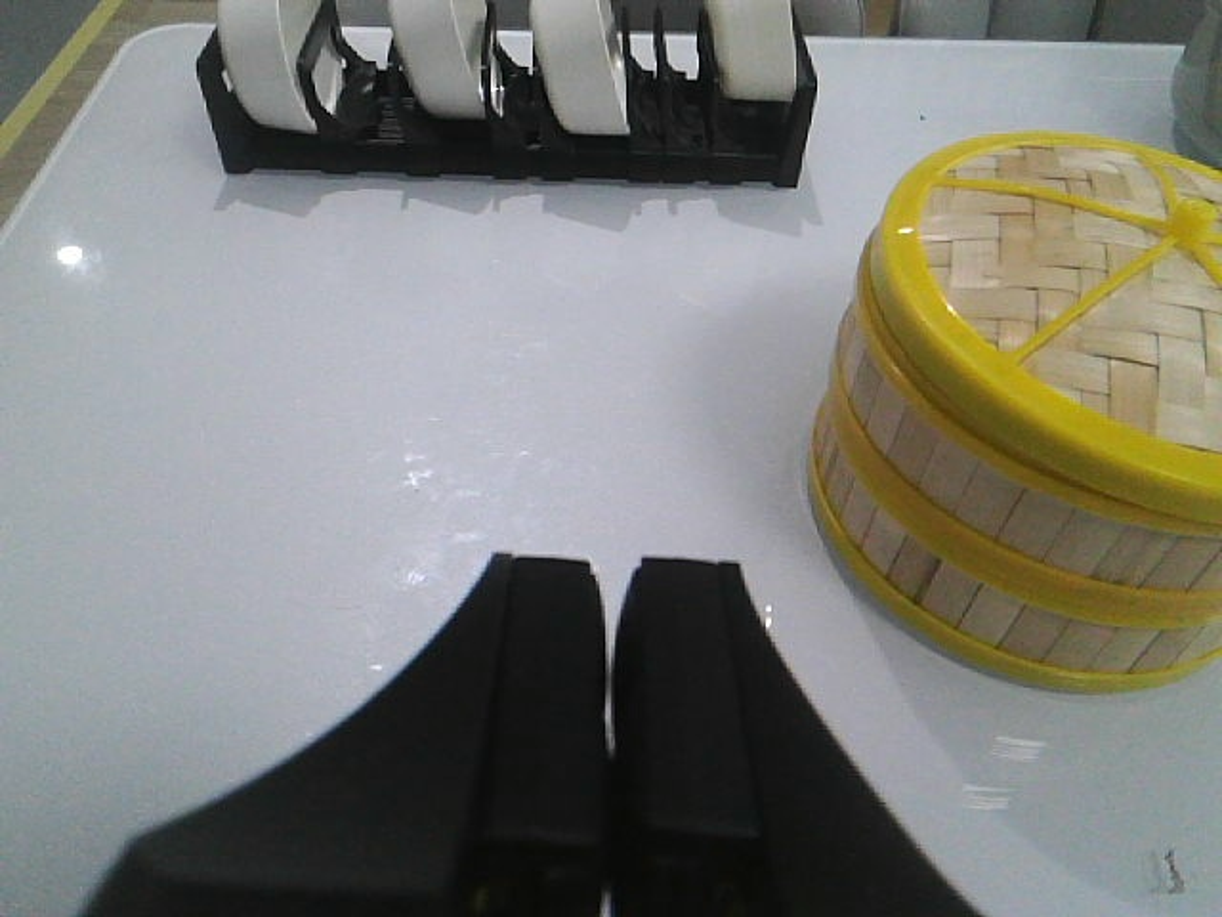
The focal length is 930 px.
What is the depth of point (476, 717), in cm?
8.1
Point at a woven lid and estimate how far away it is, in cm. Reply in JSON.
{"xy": [1045, 266], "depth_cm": 36.4}
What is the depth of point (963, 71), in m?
0.79
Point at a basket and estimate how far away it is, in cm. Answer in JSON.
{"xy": [1016, 457], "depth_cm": 33.8}
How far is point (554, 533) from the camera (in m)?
0.46
